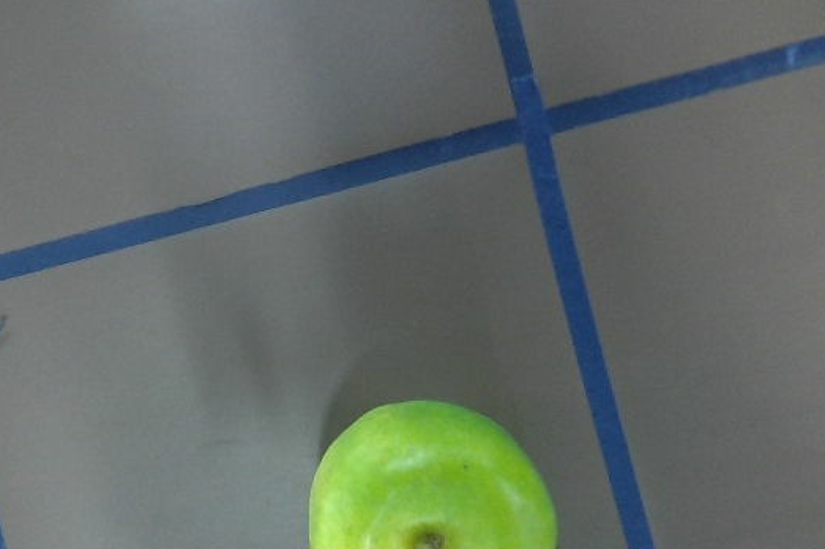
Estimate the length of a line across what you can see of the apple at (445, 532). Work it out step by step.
Physical size ≈ 7.6 cm
Edge pixels: (309, 532), (556, 532)
Size in pixels = 556 − 309 = 247 px
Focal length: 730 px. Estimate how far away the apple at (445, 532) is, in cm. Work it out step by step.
Depth = focal length × physical size / size in pixels = 730 × 7.6 / 247 = 22.5 cm
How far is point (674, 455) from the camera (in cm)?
27.6
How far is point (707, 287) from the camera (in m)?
0.273
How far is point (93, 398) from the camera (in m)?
0.280
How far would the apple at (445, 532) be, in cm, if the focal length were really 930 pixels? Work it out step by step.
Depth = focal length × physical size / size in pixels = 930 × 7.6 / 247 = 28.6 cm
